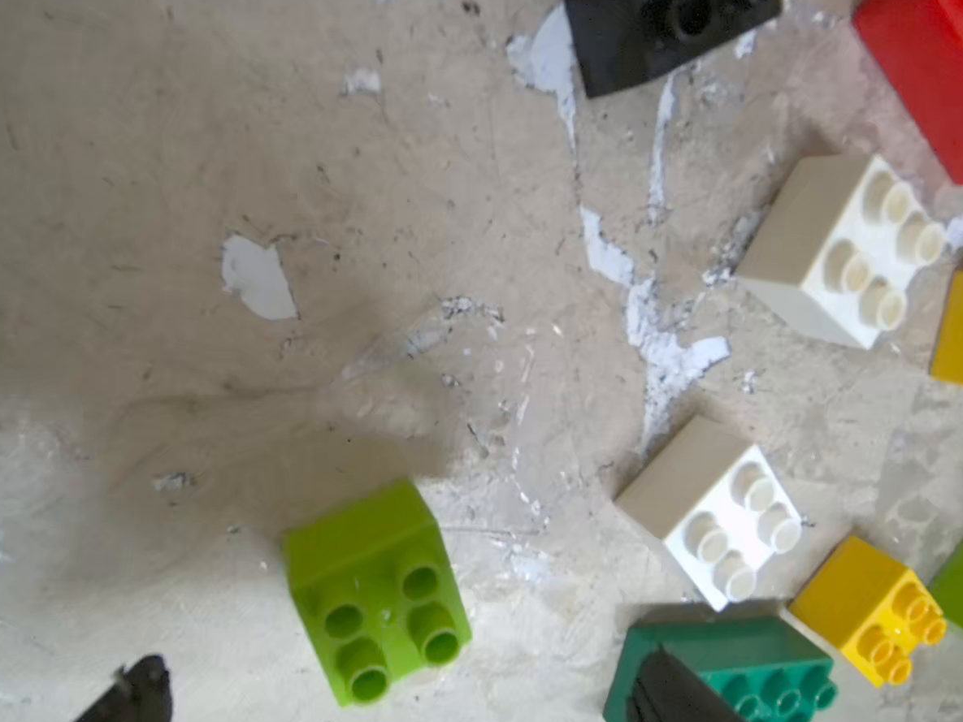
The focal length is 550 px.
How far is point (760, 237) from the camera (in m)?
0.137
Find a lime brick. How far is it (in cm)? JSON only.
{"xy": [373, 588], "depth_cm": 10.8}
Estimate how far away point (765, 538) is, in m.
0.138
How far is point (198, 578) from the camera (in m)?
0.119
